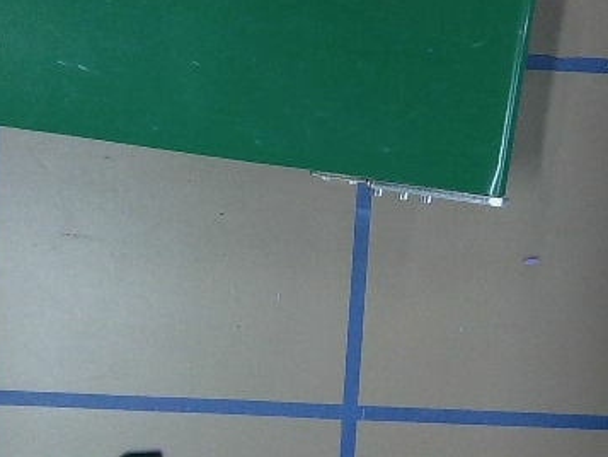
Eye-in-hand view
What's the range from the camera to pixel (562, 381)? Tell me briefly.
It's about 53.4 centimeters away.
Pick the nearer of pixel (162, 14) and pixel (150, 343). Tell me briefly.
Pretty sure it's pixel (162, 14).
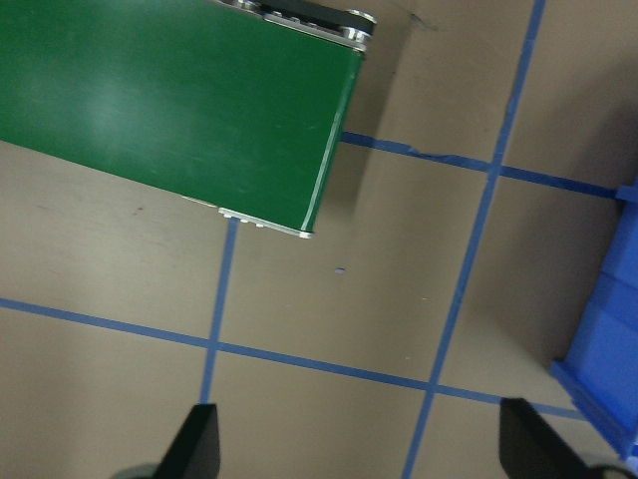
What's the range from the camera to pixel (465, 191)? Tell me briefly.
It's about 44.0 centimeters away.
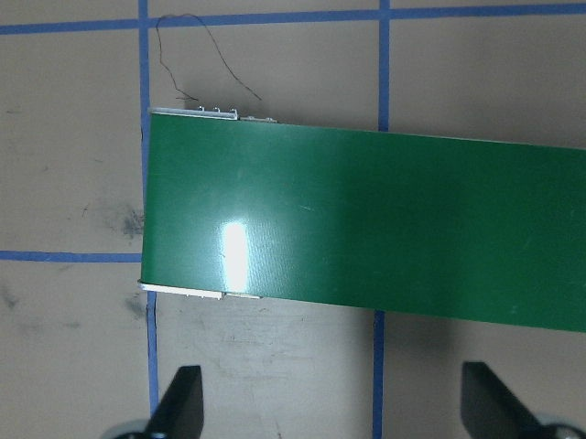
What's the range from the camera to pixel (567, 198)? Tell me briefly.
It's about 34.5 centimeters away.
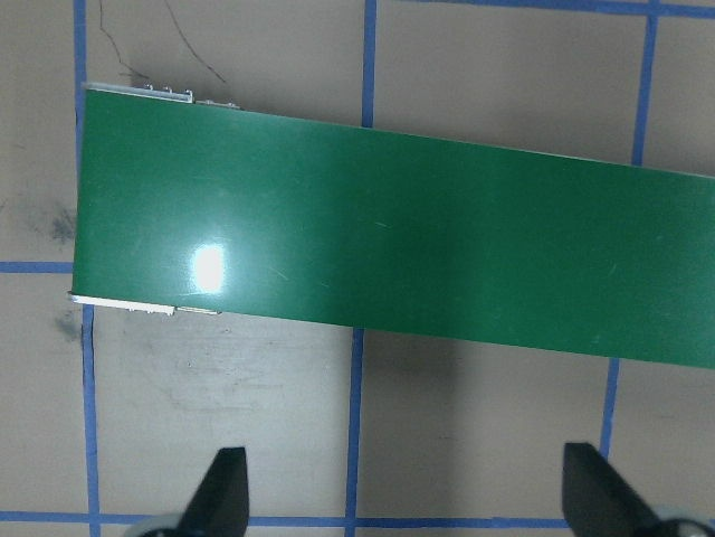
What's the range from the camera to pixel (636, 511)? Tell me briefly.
It's about 11.1 centimeters away.
